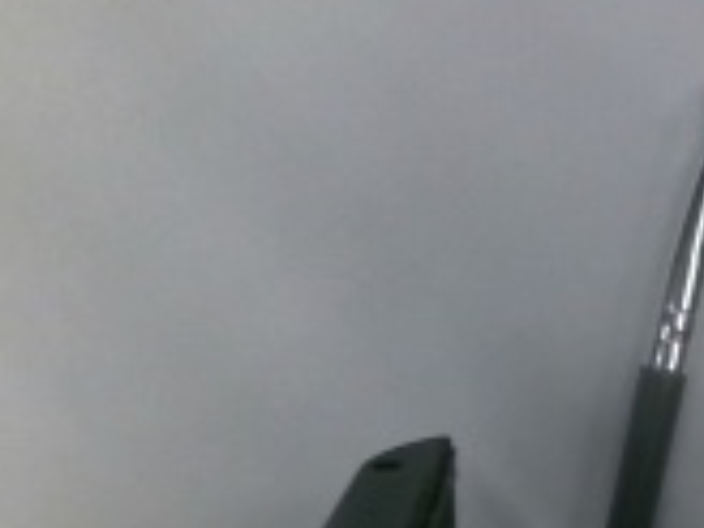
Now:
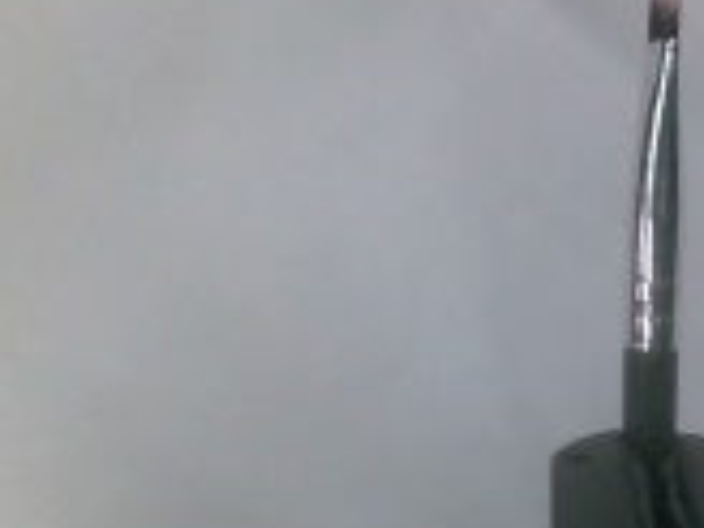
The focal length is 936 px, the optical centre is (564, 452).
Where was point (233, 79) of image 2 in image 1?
out of view
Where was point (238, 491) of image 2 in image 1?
[57, 423]
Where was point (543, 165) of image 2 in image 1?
[474, 1]
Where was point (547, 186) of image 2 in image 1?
[479, 34]
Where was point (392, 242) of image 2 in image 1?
[260, 98]
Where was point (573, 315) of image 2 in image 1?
[504, 224]
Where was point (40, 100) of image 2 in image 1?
out of view
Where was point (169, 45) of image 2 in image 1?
out of view
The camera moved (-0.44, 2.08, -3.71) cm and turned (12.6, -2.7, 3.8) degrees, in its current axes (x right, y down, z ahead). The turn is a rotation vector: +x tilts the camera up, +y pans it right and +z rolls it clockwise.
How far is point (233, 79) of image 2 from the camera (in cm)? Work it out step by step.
Match in image 1: out of view, so can't triangulate
Depth ≈ 16.3 cm
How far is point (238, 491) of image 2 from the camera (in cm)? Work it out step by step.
Match in image 1: (57, 423)
Lens distortion: small
Corrected for the turn = (57, 423) rotated by (-12.6, 2.7, -3.8) degrees = (109, 662)
Parallax in y = 662 - 491 = 171 px
Pixels from centre = 662 - 452 = 210 px
Depth = (focal length * move down - pixels from centre * move ahead) / parallax = (936 * 2.08 - 210 * (-3.71)) / 171 = (1946.88 - (-779.1)) / 171 = 2725.98 / 171 = 15.9 cm
